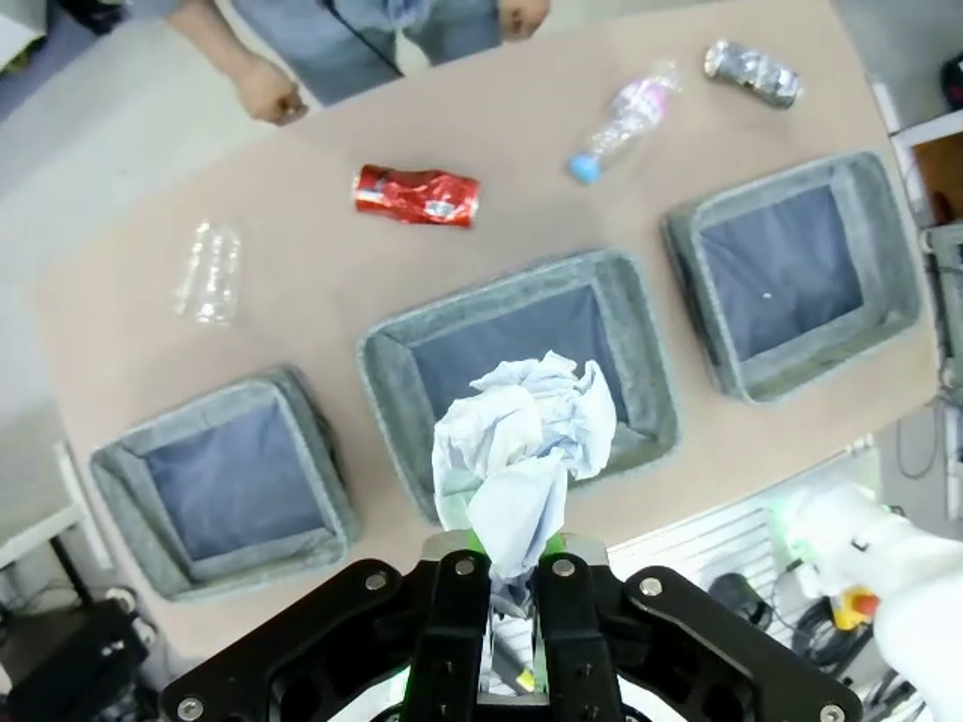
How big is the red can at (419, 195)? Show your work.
Real size: about 12.6 cm
Edge pixels: (353, 190), (478, 201)
Size in pixels = sqrt((478 - 353)^2 + (201 - 190)^2) = 125 px
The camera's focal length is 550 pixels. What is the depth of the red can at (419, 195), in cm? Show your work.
Distance = focal length * real size / size in pixels = 550 * 12.6 / 125 = 55.4 cm
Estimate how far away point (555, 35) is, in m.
0.541
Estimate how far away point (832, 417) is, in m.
0.603
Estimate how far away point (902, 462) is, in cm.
151.4
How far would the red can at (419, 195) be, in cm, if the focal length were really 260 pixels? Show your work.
Distance = focal length * real size / size in pixels = 260 * 12.6 / 125 = 26.2 cm
